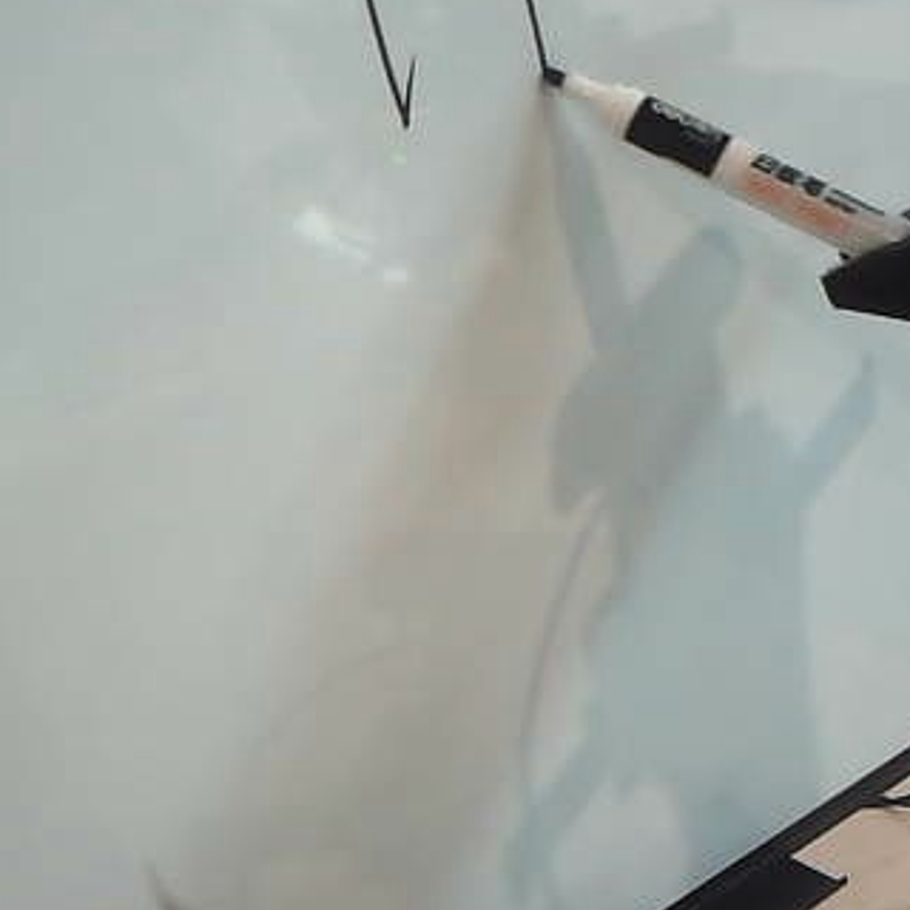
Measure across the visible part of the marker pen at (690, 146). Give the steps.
True size ≈ 11.3 cm
Endpoints: (544, 75), (889, 243)
Size in the image = √((889 − 544)² + (243 − 75)²) = 384 px
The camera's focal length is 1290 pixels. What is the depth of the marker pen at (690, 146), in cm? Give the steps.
Depth = focal length × true size / size in the image = 1290 × 11.3 / 384 = 38.0 cm
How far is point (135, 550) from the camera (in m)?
0.379
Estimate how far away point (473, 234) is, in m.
0.399
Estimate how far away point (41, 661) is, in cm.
37.7
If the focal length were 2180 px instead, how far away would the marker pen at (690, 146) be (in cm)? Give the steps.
Depth = focal length × true size / size in the image = 2180 × 11.3 / 384 = 64.2 cm
